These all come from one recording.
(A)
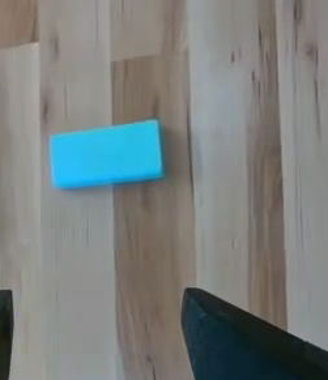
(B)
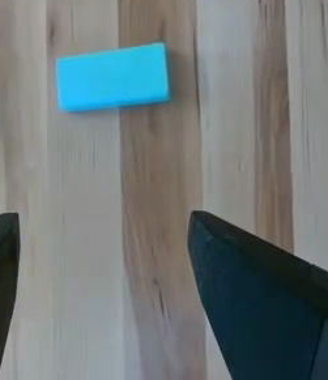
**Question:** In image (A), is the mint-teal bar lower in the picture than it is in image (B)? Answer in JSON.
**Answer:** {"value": "yes"}

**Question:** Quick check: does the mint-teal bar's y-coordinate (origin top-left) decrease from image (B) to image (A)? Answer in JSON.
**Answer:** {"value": "no"}

